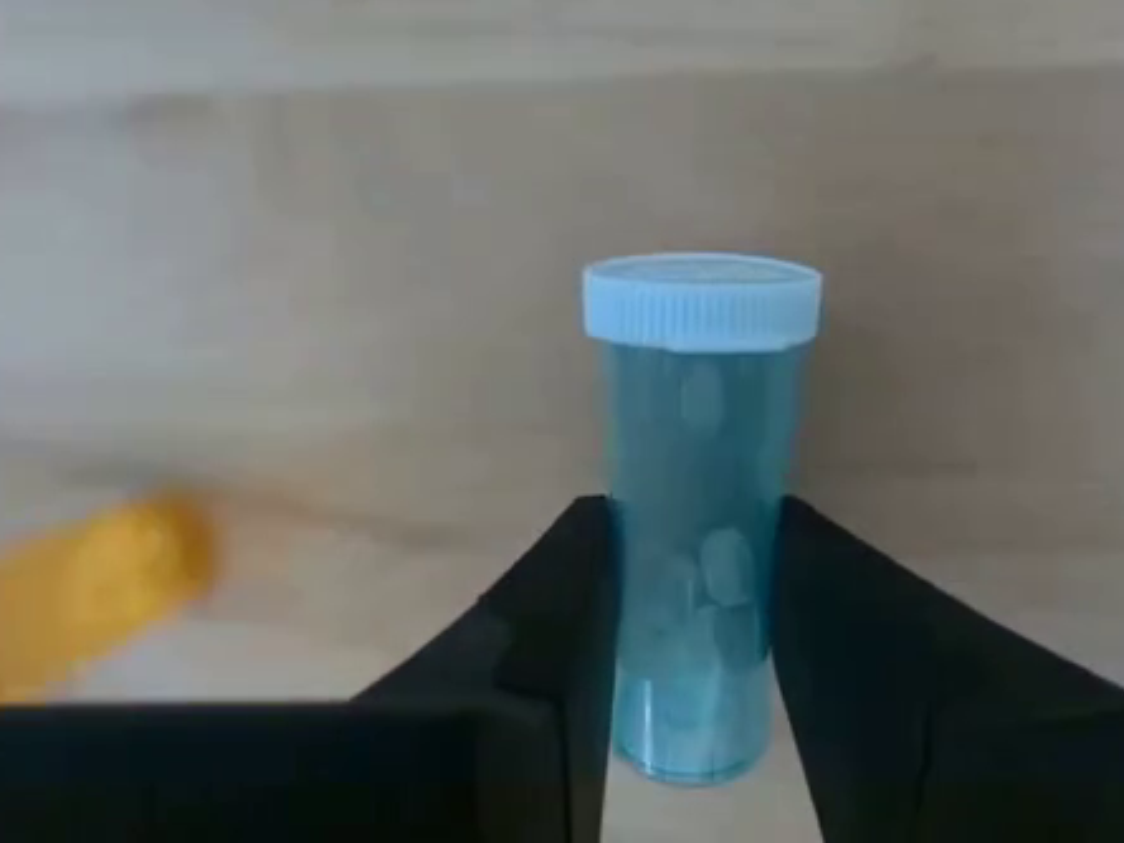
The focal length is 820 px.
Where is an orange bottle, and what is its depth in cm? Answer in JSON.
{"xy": [21, 603], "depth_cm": 11.8}
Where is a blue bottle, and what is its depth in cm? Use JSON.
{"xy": [687, 540], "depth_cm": 9.4}
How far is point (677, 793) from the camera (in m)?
0.128
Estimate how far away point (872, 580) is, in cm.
7.9
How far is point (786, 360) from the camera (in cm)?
9.1
